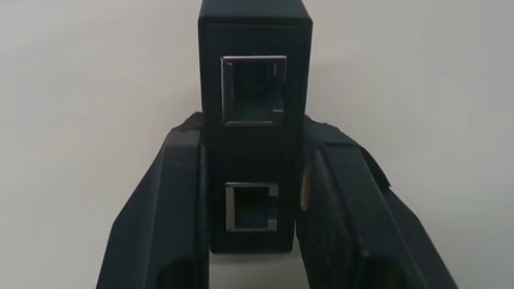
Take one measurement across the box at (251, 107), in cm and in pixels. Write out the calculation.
Real size ≈ 2.0 cm
Edges: (202, 107), (304, 107)
Apparent size = 304 - 202 = 102 px
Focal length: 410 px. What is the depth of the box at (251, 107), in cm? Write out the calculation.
Distance from the camera = focal length · real size / apparent size = 410 · 2.0 / 102 = 8.0 cm
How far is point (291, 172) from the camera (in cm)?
8.4
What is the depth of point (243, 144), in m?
0.08
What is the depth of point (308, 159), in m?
0.08
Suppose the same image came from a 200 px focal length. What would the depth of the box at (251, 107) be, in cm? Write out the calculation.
Distance from the camera = focal length · real size / apparent size = 200 · 2.0 / 102 = 3.9 cm
